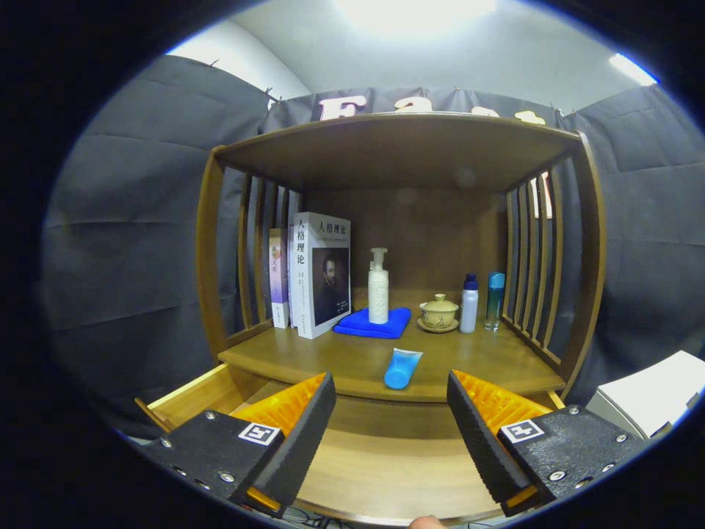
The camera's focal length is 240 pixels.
Tell me the distance from the viewpoint to point (280,366). (Unit: cm) No need to be exact. Say it as you would aloud.
=> thirty-three centimetres
Tell me the distance from the viewpoint to point (432,244). (Unit: cm) No need to be exact. Say it as you would aloud.
=> fifty-six centimetres
Tell me the distance from the viewpoint to point (437,184). (Unit: cm) No need to be exact. Say it as you would aloud.
=> fifty centimetres
Tell me the distance from the viewpoint to point (388,264). (Unit: cm) No need to be exact. Say it as you would aloud.
=> fifty-nine centimetres
Tell me the distance from the viewpoint to point (425,136). (Unit: cm) No need to be exact. Say it as you would aloud.
=> twenty-seven centimetres
Tell me the distance from the viewpoint to point (487,264). (Unit: cm) No need to be exact. Say it as you would aloud.
=> fifty-three centimetres
In three-dimensional space, how far apart are point (555,278) and point (487,264) in cm? No need to be exact. Say it as you would aloud.
=> twenty-seven centimetres
